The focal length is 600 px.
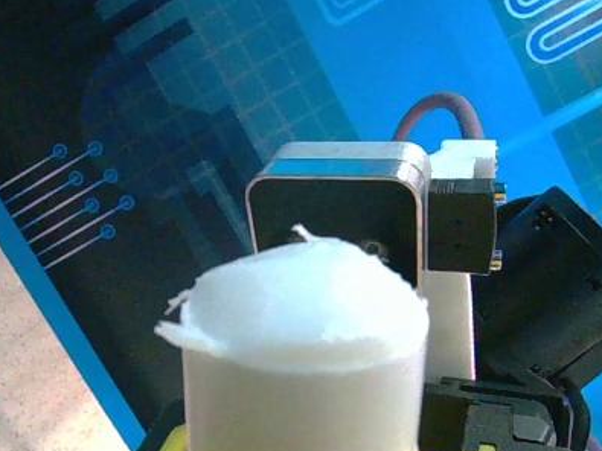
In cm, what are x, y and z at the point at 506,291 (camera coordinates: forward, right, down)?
(21.6, 7.5, 2.4)

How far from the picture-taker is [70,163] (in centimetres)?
71.3

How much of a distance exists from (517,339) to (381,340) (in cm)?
18.0

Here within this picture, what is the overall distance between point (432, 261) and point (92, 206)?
0.633m

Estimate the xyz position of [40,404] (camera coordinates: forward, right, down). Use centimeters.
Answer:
(57.2, -26.0, 17.8)

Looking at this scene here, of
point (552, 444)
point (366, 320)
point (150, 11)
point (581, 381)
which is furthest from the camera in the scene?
point (150, 11)

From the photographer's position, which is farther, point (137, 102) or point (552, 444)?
point (137, 102)

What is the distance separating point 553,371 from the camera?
0.719ft

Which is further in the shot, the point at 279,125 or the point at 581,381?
the point at 279,125

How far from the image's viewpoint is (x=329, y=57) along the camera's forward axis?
0.680 meters

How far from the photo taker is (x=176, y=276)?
2.374ft

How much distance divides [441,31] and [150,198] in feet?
1.257

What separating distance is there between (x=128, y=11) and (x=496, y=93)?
0.424m

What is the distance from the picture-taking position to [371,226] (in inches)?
5.81

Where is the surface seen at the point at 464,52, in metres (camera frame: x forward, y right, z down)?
(0.670, 0.179, -0.190)

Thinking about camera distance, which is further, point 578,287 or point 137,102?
point 137,102

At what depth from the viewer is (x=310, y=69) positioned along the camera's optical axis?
68.3 cm

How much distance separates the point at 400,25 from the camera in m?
0.670

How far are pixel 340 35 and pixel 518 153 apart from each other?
0.240m

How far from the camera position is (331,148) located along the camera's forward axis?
157mm

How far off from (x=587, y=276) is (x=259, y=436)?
187 millimetres

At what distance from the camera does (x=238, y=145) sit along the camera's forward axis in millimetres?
699

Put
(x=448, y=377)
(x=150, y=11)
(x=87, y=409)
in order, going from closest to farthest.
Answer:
(x=448, y=377)
(x=87, y=409)
(x=150, y=11)
